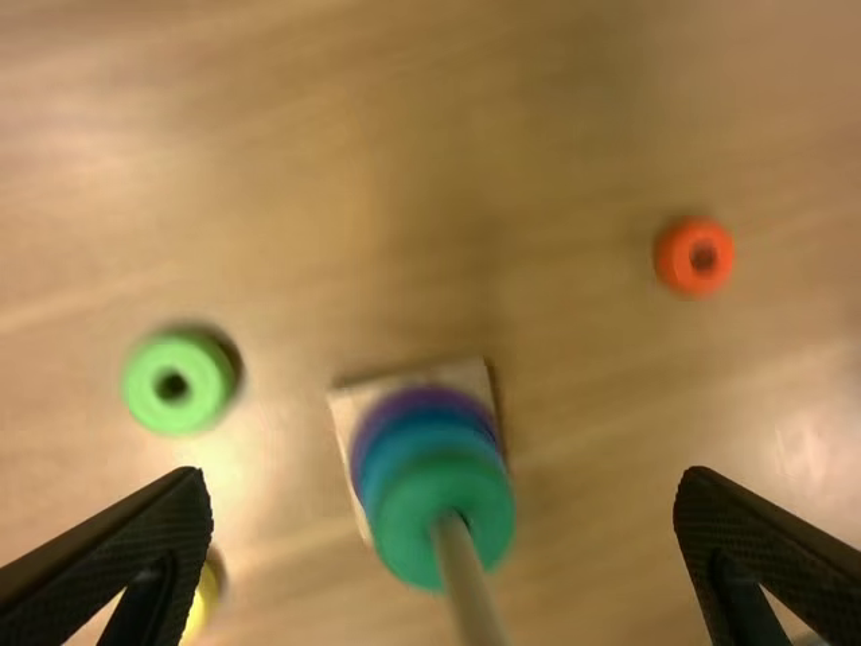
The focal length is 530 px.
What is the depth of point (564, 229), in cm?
29.4
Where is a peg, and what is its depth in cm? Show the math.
Location: (467, 584)
Opposite edges: (445, 591), (483, 578)
Size in pixels = √((483 − 445)² + (591 − 578)²) = 40 px
True size ≈ 1.3 cm
Distance from the camera = focal length × true size / size in pixels = 530 × 1.3 / 40 = 17.2 cm
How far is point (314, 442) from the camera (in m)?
0.289
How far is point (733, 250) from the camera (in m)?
0.289
